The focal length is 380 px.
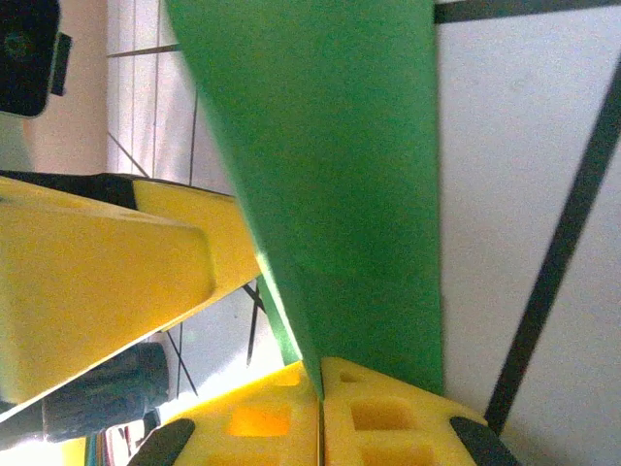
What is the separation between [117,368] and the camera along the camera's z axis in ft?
0.92

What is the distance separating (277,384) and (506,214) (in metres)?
0.05

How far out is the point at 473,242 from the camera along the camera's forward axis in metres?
0.07

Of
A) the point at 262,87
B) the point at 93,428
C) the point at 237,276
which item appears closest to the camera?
the point at 262,87

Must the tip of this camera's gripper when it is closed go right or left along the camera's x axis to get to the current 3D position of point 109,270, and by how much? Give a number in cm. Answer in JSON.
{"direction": "left", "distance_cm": 3.8}

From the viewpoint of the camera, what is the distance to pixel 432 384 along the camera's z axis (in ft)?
0.27

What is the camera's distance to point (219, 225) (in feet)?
0.43

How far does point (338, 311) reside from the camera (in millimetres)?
99

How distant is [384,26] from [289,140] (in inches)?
1.36

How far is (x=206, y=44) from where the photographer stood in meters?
0.10

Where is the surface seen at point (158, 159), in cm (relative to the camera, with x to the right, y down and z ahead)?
(-11.6, -5.9, 29.3)

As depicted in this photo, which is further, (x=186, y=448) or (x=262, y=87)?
(x=262, y=87)

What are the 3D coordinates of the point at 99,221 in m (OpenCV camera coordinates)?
(-0.037, -0.003, 0.066)

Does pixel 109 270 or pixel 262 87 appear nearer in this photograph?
pixel 109 270

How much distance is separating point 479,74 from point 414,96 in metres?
0.01

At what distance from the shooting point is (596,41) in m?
0.06

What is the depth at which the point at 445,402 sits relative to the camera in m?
0.07

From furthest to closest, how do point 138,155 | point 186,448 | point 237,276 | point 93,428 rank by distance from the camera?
point 138,155 > point 93,428 > point 237,276 > point 186,448

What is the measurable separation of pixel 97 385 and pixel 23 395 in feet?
0.80

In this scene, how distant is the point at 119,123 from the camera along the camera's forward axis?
452 millimetres

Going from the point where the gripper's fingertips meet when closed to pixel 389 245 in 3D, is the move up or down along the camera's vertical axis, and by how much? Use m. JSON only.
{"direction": "up", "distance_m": 0.033}

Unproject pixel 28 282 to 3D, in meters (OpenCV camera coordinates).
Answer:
(-0.045, 0.007, 0.061)

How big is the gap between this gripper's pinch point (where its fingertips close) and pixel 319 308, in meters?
0.02

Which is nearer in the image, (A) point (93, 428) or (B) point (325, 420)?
(B) point (325, 420)

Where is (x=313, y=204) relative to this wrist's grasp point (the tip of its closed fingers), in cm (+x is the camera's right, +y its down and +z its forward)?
(-0.1, -4.3, 0.7)

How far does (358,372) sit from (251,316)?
9.1cm
